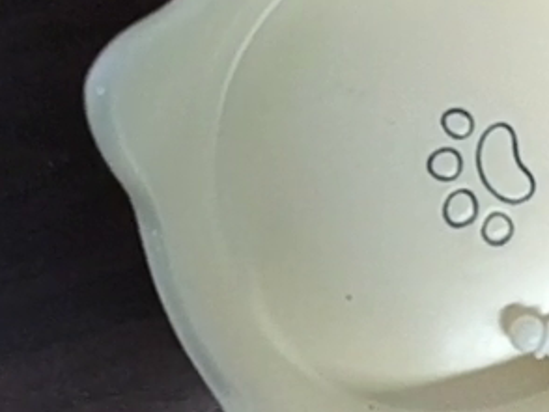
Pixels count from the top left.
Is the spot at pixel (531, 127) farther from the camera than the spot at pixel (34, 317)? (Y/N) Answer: N.
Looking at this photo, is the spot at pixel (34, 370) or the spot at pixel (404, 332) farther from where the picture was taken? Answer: The spot at pixel (34, 370).
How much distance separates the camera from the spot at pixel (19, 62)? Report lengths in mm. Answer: 144mm.
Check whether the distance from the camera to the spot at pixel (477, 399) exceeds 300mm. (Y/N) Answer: N.
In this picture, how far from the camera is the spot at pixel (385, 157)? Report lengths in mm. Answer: 129mm.
